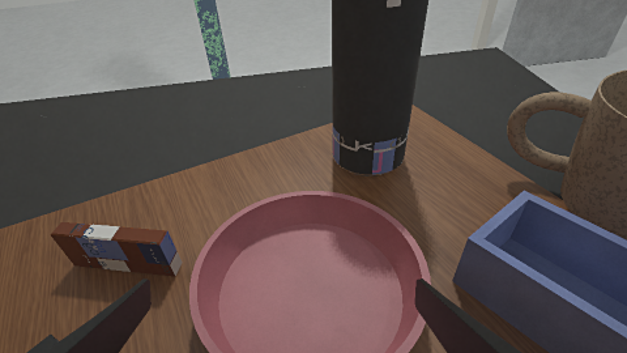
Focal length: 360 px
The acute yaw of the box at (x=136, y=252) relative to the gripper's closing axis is 11°.
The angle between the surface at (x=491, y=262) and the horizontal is 89°.
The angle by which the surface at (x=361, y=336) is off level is 0°.
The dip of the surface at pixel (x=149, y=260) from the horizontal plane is 90°.
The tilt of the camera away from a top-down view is 51°.
